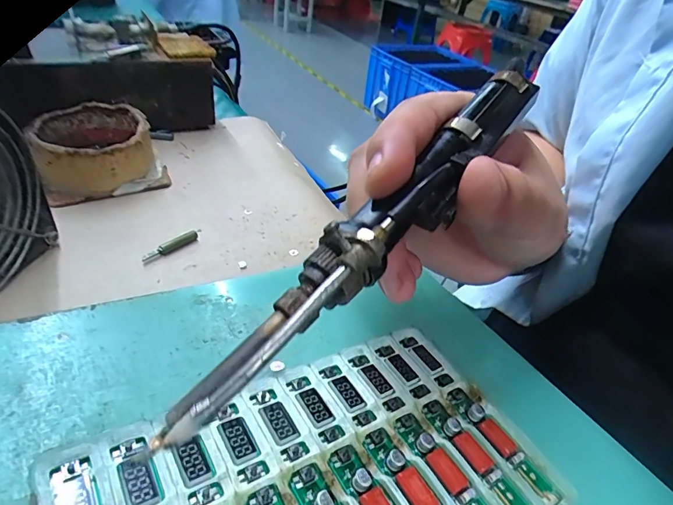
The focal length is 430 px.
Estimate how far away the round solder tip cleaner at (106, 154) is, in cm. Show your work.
Opposite edges: (33, 161), (152, 138)
Actual size across the view: about 9.8 cm
Size in the image = sqrt((152 - 33)^2 + (161 - 138)^2) = 121 px
Distance from the camera = focal length * actual size / size in the image = 430 * 9.8 / 121 = 34.8 cm
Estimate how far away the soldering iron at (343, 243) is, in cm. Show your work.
Opposite edges: (150, 443), (539, 88)
Actual size across the view: about 17.2 cm
Size in the image = sqrt((539 - 150)^2 + (443 - 88)^2) = 527 px
Distance from the camera = focal length * actual size / size in the image = 430 * 17.2 / 527 = 14.0 cm
